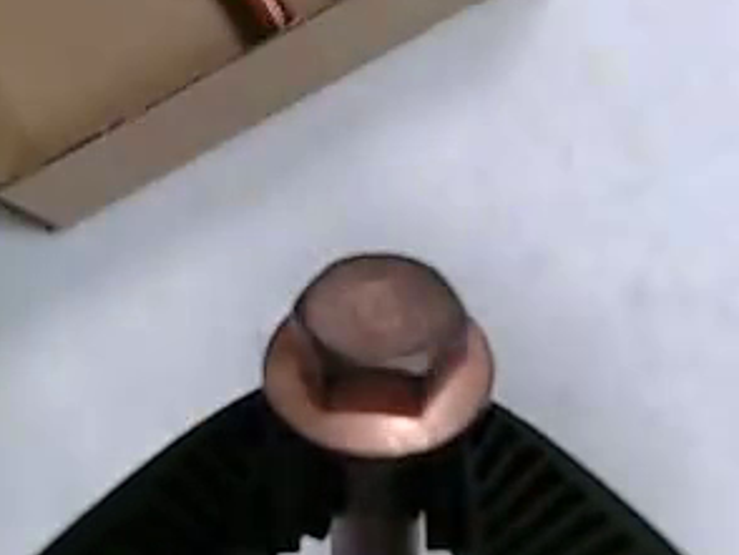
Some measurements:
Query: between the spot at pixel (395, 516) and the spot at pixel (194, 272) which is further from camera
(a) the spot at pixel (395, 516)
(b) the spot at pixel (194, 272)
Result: b
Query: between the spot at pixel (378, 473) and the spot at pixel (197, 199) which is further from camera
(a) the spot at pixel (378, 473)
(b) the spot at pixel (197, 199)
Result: b
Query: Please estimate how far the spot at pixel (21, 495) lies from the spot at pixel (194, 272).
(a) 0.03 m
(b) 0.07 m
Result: b
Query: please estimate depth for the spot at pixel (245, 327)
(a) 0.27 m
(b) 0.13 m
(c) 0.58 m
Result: a
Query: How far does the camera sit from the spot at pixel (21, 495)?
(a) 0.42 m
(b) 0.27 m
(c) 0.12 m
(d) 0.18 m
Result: b
